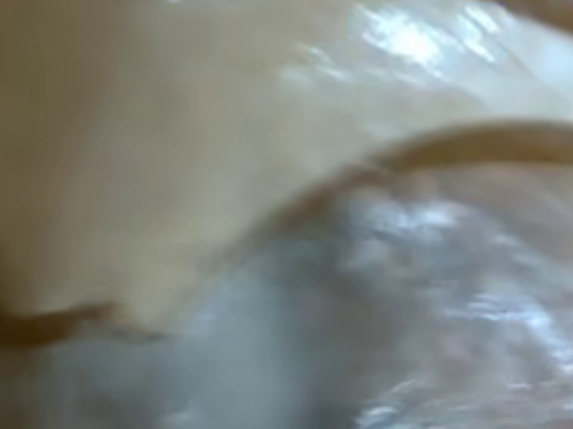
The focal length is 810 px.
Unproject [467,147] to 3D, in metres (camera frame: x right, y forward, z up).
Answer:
(0.019, 0.093, 0.007)

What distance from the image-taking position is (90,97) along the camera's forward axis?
0.305ft

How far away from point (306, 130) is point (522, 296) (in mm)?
30

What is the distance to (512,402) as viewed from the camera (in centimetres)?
9.8

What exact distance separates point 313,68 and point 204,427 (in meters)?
0.05

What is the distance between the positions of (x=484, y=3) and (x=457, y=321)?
34 mm

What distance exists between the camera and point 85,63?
0.303 feet

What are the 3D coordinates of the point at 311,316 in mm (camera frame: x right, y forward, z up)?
(2, 97, -12)

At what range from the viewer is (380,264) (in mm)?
94

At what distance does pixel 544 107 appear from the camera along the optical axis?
0.09 m

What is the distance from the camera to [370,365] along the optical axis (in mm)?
98

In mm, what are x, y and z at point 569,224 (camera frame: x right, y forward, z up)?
(30, 95, -1)

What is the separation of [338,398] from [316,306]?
1.2 centimetres

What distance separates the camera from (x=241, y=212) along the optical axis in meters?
0.09

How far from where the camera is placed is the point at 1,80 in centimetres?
9.7

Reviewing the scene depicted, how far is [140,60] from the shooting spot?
0.09 metres

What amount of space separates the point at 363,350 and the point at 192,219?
0.03m

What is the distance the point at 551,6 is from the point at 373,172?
0.081ft
